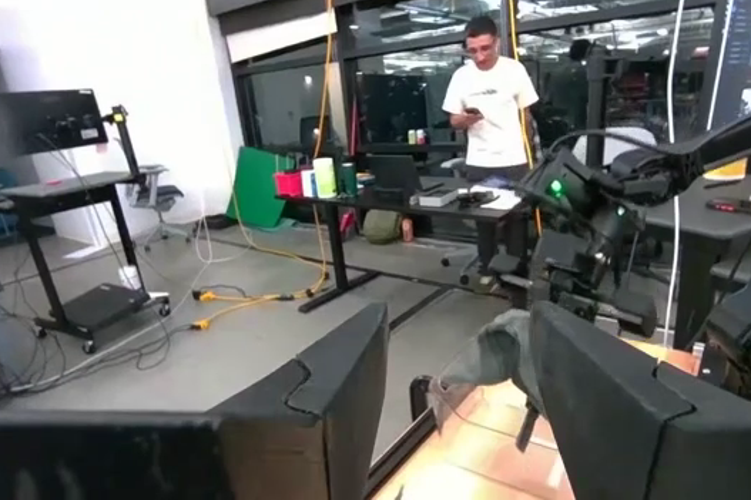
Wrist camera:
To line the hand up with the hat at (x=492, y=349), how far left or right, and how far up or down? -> 82 mm right and 233 mm down should do it.
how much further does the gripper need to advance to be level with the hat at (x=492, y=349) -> 359 mm from the fingertips.
